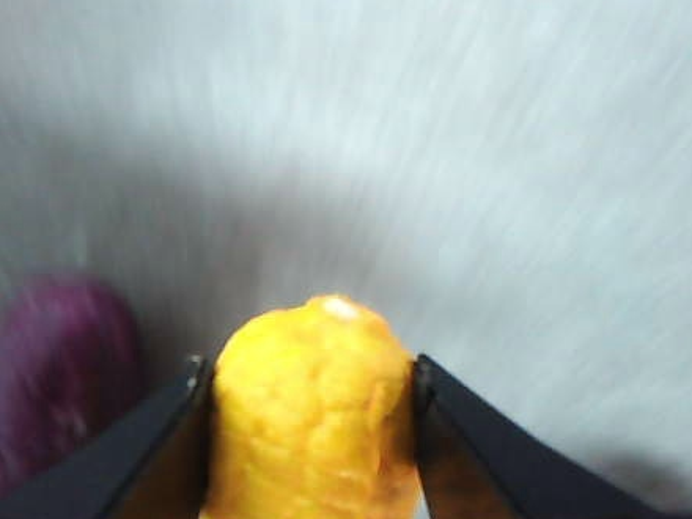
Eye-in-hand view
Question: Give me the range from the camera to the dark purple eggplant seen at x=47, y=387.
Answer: It's roughly 17.6 centimetres from the lens.

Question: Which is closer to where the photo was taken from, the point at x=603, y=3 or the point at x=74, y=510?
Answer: The point at x=74, y=510 is in front.

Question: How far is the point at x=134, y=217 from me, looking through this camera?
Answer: Around 20.8 centimetres.

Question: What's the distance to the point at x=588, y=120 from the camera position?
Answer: The point at x=588, y=120 sits about 20.0 centimetres away.

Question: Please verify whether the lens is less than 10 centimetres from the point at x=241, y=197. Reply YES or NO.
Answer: NO

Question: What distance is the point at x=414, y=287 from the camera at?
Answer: Roughly 20.3 centimetres.

